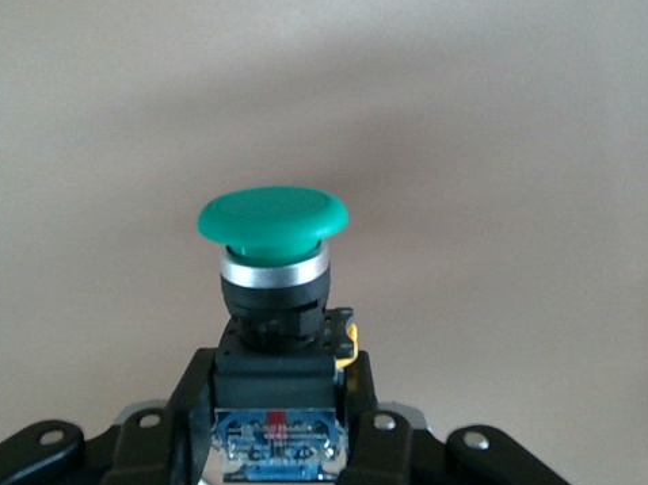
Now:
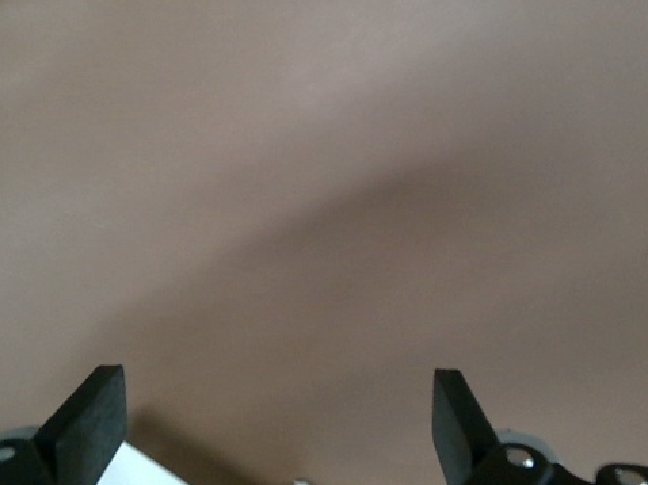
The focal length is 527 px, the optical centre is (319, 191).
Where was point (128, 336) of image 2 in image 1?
[5, 287]
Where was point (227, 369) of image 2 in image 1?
[129, 343]
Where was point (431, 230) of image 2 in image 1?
[410, 219]
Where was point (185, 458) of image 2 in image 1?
hidden
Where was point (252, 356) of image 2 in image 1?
[164, 333]
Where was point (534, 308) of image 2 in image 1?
[507, 325]
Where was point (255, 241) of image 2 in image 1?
[190, 196]
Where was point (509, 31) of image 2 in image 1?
out of view
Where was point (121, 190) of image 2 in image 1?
[18, 99]
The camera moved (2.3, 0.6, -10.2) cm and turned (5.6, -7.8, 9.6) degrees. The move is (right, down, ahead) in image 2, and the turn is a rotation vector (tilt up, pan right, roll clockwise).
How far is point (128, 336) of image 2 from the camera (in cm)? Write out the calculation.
In image 1: (5, 287)
Lens distortion: small
With the camera's turn undone = (5, 287) rotated by (-5.6, 7.8, -9.6) degrees = (112, 377)
Shift in y = 377 - 336 = 41 px
Pixels from centre = 377 - 191 = 186 px
Depth = (focal length * move down - pixels from centre * move ahead) / shift = (527 * 0.6 - 186 * (-10.2)) / 41 = (316.2 - (-1897.2)) / 41 = 2213.4 / 41 = 54.0 cm
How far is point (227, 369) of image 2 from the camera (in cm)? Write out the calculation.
In image 1: (129, 343)
Lens distortion: small
With the camera's turn undone = (129, 343) rotated by (-5.6, 7.8, -9.6) degrees = (233, 418)
Shift in y = 418 - 369 = 49 px
Pixels from centre = 418 - 191 = 227 px
Depth = (focal length * move down - pixels from centre * move ahead) / shift = (527 * 0.6 - 227 * (-10.2)) / 49 = (316.2 - (-2315.4)) / 49 = 2631.6 / 49 = 53.7 cm
